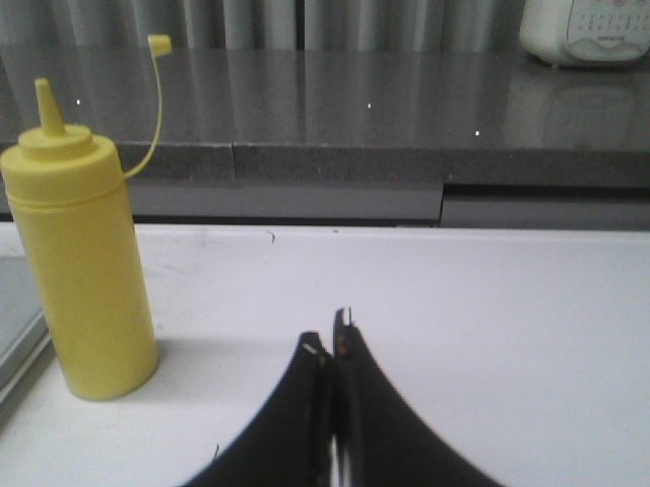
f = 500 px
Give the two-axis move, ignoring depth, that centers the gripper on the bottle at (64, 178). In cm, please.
left: 14.3 / up: 0.3

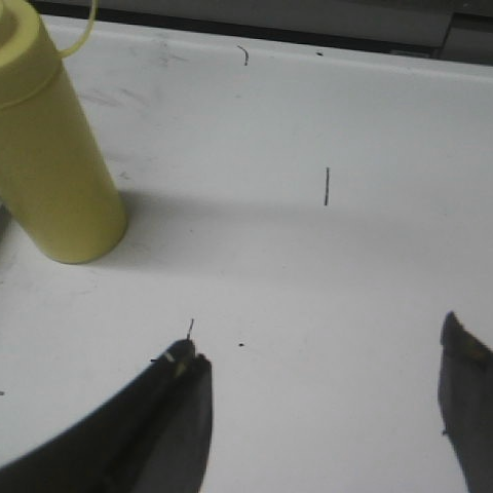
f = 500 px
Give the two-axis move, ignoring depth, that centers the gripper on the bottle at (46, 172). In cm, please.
left: 14.5 / up: 0.7

